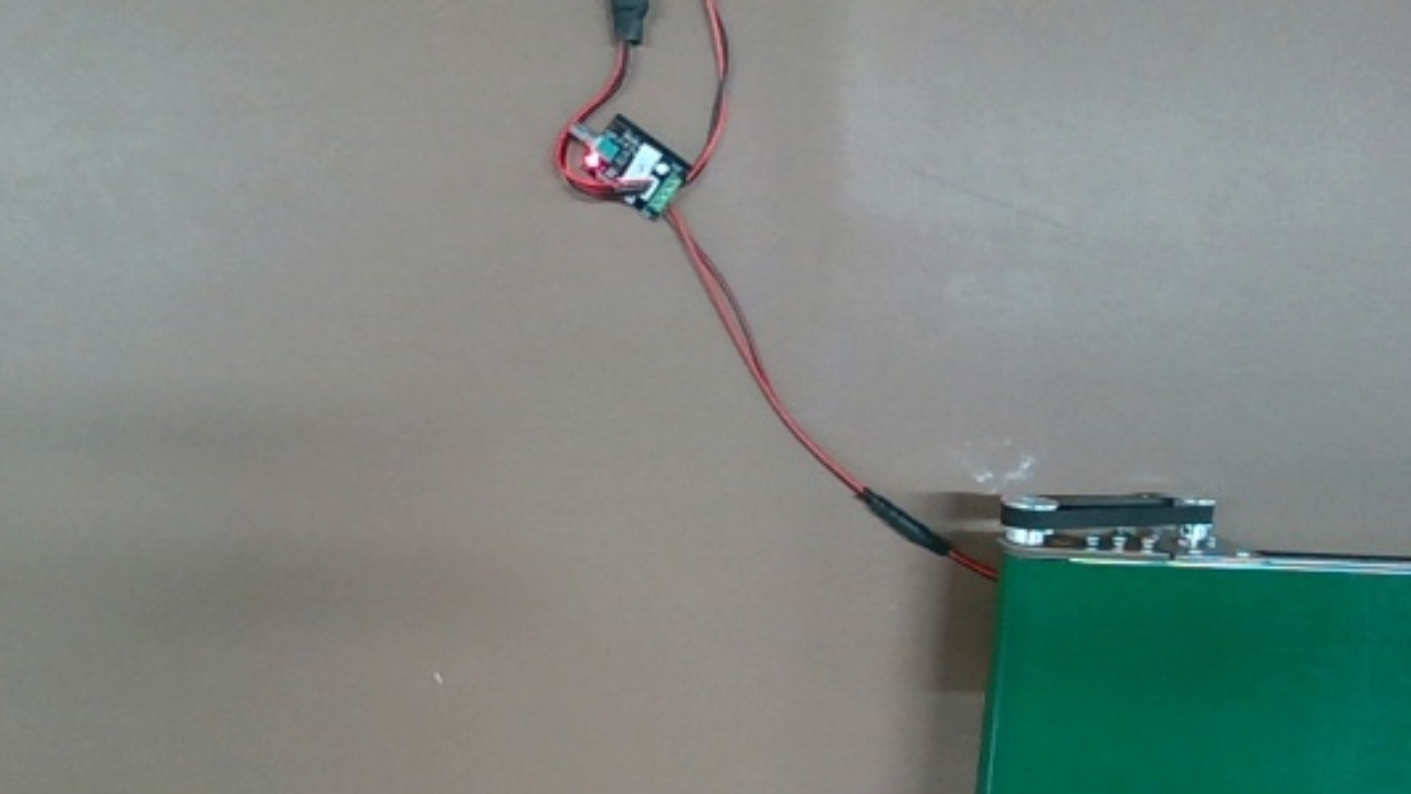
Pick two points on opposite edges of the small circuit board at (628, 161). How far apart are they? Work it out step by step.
Actual span ≈ 5.0 cm
Opposite edges: (596, 138), (673, 194)
Span in pixels = √((673 − 596)² + (194 − 138)²) = 95 px
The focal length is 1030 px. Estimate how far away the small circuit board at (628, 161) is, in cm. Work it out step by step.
Distance from the camera = focal length × actual span ÷ span in pixels = 1030 × 5.0 ÷ 95 = 54.2 cm
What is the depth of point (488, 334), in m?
0.564
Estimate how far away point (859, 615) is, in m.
0.589
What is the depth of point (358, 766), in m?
0.606
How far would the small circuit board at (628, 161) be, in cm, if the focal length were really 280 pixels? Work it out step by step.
Distance from the camera = focal length × actual span ÷ span in pixels = 280 × 5.0 ÷ 95 = 14.7 cm
